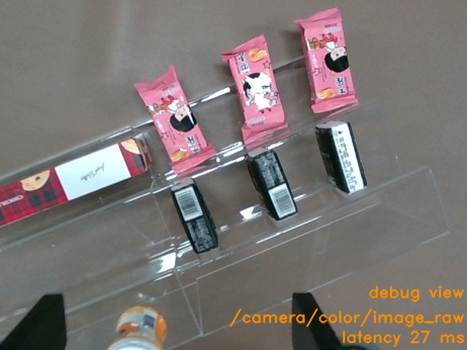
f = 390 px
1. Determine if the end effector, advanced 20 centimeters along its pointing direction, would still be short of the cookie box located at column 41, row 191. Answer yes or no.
Yes.
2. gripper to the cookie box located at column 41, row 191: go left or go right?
I'm going with left.
